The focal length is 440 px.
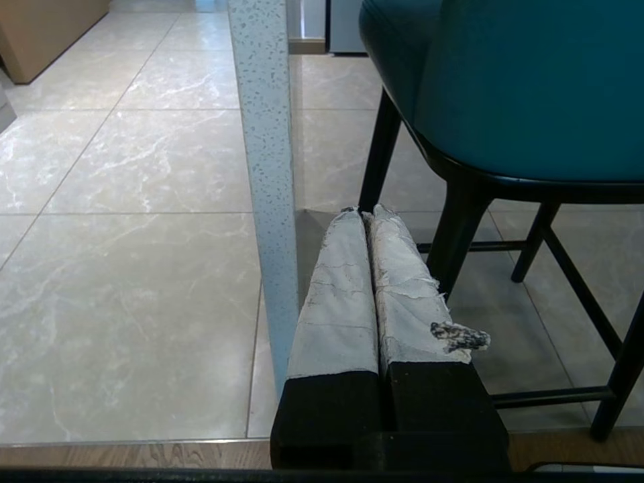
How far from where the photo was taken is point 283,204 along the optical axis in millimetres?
411

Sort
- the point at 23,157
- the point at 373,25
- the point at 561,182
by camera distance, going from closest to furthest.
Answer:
the point at 561,182 → the point at 373,25 → the point at 23,157

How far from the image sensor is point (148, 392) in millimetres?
780

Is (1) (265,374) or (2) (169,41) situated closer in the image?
(1) (265,374)

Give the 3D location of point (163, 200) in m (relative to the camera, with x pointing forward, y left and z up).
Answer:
(1.188, 0.432, 0.110)

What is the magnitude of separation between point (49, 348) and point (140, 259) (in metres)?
0.27

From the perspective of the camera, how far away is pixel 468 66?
0.31 meters

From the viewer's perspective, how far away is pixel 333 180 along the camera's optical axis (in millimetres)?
1264

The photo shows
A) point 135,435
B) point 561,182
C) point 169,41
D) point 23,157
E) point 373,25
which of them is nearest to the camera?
point 561,182

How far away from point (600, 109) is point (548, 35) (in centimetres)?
6.6

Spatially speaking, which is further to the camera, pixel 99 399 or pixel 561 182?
pixel 99 399

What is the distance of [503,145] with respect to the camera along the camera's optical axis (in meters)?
0.33

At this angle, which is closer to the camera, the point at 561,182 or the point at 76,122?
the point at 561,182

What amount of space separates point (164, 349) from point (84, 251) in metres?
0.38

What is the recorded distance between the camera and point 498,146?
1.093 ft

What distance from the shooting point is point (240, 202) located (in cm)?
119.4

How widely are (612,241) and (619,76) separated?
99.6 cm

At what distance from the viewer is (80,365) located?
817mm

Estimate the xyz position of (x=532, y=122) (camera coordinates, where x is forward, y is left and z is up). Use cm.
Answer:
(31.0, -15.1, 8.5)

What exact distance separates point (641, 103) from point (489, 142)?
0.10 meters

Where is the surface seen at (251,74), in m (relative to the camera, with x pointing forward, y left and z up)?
(0.325, 0.052, 0.124)

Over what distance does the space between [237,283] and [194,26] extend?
178.3cm

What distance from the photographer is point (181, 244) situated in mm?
1065
